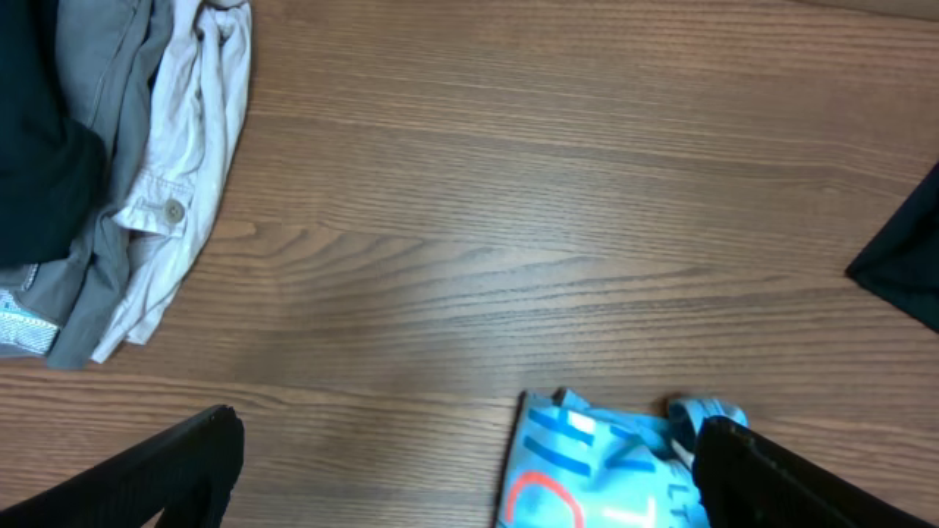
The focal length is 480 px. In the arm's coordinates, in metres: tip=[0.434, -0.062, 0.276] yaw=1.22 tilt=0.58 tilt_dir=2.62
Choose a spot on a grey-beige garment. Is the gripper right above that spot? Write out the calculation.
Grey-beige garment: at (112, 34)
Spot straight below the gripper: (429, 350)
Offset right in the picture ≈ -0.202 m
Offset up in the picture ≈ 0.198 m
Picture right, in the arm's axes = (cos(yaw), sin(yaw)) = (cos(1.22), sin(1.22)) = (0.344, 0.939)
Picture up, in the arm's axes = (-sin(yaw), cos(yaw)) = (-0.939, 0.344)
Move = offset right × picture right + offset up × picture up = -0.202 × (0.344, 0.939) + 0.198 × (-0.939, 0.344) = (-0.255, -0.122) m
Target = tip + move = (0.434, -0.062) + (-0.255, -0.122) = (0.179, -0.184) m
Length of the move = √((-0.255)² + (-0.122)²) = 0.283 m
Lined up (within 0.02 m)? 0.283 ≥ 0.02, so no
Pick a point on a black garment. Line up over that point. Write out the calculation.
Black garment: at (50, 148)
Spot straight below the gripper: (429, 350)
Offset right in the picture ≈ -0.212 m
Offset up in the picture ≈ 0.115 m
Picture right, in the arm's axes = (cos(yaw), sin(yaw)) = (cos(1.22), sin(1.22)) = (0.344, 0.939)
Picture up, in the arm's axes = (-sin(yaw), cos(yaw)) = (-0.939, 0.344)
Move = offset right × picture right + offset up × picture up = -0.212 × (0.344, 0.939) + 0.115 × (-0.939, 0.344) = (-0.181, -0.160) m
Target = tip + move = (0.434, -0.062) + (-0.181, -0.160) = (0.253, -0.222) m
Length of the move = √((-0.181)² + (-0.160)²) = 0.242 m
Lined up before moving (within 0.02 m)? 0.242 ≥ 0.02, so no
